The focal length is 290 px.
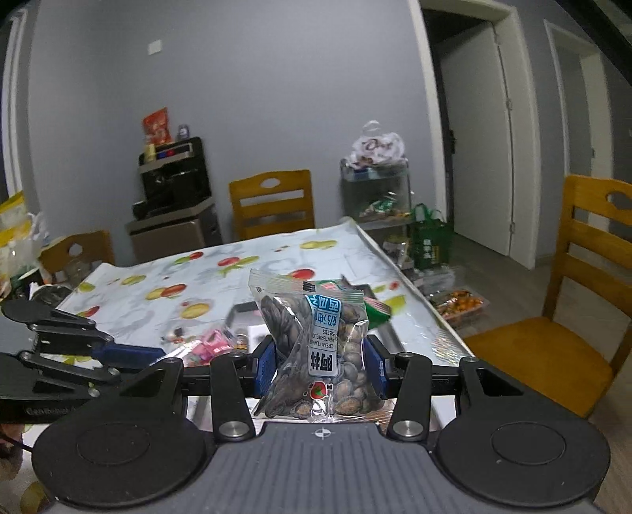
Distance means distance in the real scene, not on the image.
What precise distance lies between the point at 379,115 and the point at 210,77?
975 mm

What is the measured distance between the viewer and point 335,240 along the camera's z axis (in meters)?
0.702

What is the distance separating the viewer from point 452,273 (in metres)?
1.622

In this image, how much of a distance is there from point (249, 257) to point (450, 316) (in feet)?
3.716

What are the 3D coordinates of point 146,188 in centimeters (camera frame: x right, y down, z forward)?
(-99.4, -45.9, 138.9)

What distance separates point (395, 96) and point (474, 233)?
64.20 inches

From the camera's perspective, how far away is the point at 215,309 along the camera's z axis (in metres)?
0.468

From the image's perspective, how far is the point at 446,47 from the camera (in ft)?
6.515

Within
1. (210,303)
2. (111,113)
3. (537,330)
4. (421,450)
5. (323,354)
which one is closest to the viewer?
(421,450)

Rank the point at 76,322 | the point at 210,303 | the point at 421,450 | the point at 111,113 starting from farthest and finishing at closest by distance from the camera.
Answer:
the point at 111,113, the point at 210,303, the point at 76,322, the point at 421,450

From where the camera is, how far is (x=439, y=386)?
3.35 inches

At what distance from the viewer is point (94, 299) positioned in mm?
584

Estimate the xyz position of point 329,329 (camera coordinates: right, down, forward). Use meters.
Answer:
(0.003, 0.028, 0.135)

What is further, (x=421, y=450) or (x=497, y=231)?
(x=497, y=231)

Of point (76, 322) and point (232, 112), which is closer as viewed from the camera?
point (76, 322)

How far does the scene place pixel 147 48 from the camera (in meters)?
1.157

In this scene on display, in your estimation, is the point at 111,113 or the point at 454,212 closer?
the point at 111,113

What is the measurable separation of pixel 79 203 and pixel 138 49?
1061 millimetres

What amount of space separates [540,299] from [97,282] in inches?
88.28

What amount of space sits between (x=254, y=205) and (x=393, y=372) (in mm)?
1443

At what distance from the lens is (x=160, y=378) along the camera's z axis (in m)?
0.077

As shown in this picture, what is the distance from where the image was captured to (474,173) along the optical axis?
2288mm

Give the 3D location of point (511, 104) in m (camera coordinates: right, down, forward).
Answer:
(1.422, -1.249, 1.630)
